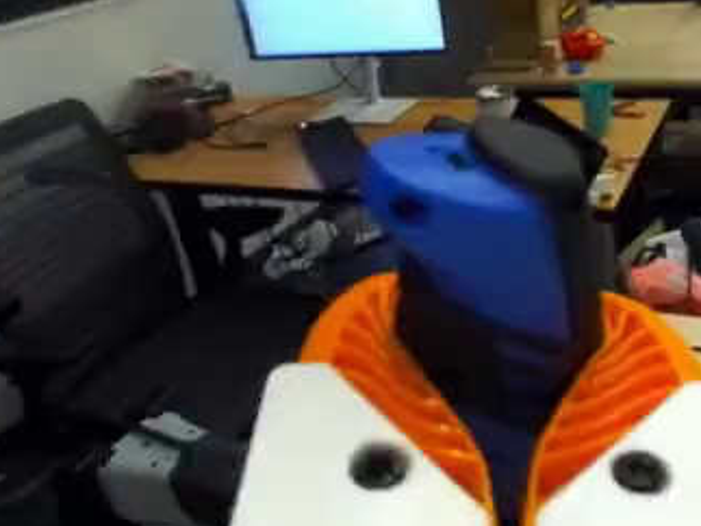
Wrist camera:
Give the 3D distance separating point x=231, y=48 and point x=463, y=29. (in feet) 3.2 feet
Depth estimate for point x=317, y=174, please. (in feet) 6.1 feet
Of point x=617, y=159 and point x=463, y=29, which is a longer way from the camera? Point x=463, y=29
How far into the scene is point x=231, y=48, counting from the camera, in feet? 9.8 feet
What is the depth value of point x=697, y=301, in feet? 3.4 feet
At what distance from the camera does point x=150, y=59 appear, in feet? 8.8 feet
